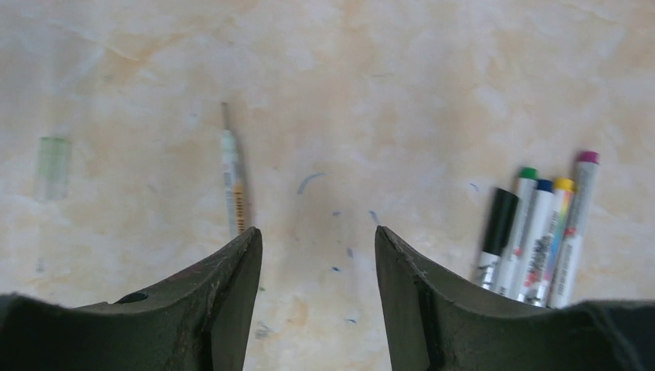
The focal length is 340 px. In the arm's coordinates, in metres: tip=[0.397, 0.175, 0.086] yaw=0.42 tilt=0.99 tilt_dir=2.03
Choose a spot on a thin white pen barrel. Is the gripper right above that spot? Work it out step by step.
Thin white pen barrel: pixel (508, 263)
Going straight down, the gripper lands at: (326, 232)
Offset right in the picture ≈ 0.111 m
Offset up in the picture ≈ -0.018 m
Picture right, in the arm's axes = (cos(yaw), sin(yaw)) = (cos(0.42), sin(0.42)) = (0.913, 0.408)
Picture up, in the arm's axes = (-sin(yaw), cos(yaw)) = (-0.408, 0.913)
Move = offset right × picture right + offset up × picture up = 0.111 × (0.913, 0.408) + (-0.018) × (-0.408, 0.913) = (0.109, 0.029) m
Goal = tip + move = (0.397, 0.175) + (0.109, 0.029) = (0.506, 0.204) m
Length of the move = √(0.109² + 0.029²) = 0.113 m
Lined up (within 0.02 m)? 0.113 ≥ 0.02, so no
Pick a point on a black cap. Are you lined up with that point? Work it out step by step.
Black cap: pixel (506, 200)
Going straight down, the gripper lands at: (326, 232)
Offset right in the picture ≈ 0.111 m
Offset up in the picture ≈ 0.020 m
Picture right, in the arm's axes = (cos(yaw), sin(yaw)) = (cos(0.42), sin(0.42)) = (0.913, 0.408)
Picture up, in the arm's axes = (-sin(yaw), cos(yaw)) = (-0.408, 0.913)
Move = offset right × picture right + offset up × picture up = 0.111 × (0.913, 0.408) + 0.020 × (-0.408, 0.913) = (0.093, 0.064) m
Goal = tip + move = (0.397, 0.175) + (0.093, 0.064) = (0.490, 0.239) m
Length of the move = √(0.093² + 0.064²) = 0.113 m
Lined up (within 0.02 m)? 0.113 ≥ 0.02, so no
